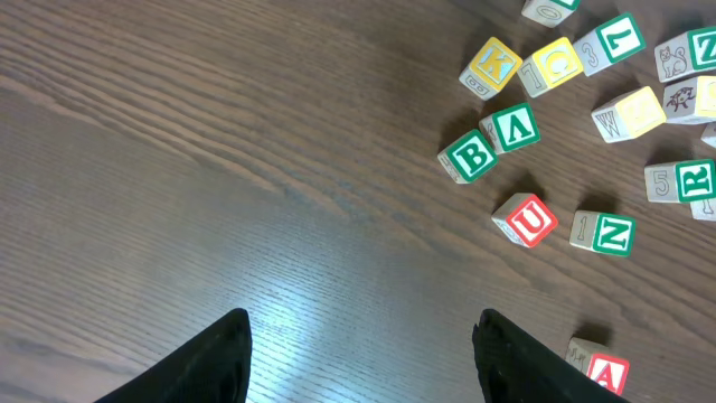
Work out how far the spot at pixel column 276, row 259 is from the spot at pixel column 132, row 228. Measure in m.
0.123
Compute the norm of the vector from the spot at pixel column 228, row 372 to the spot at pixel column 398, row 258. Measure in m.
0.230
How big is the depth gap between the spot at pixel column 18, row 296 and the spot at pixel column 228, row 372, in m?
0.221
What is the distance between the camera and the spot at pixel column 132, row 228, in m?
0.300
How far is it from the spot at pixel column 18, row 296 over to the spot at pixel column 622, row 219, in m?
0.489
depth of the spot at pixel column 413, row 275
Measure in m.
0.302
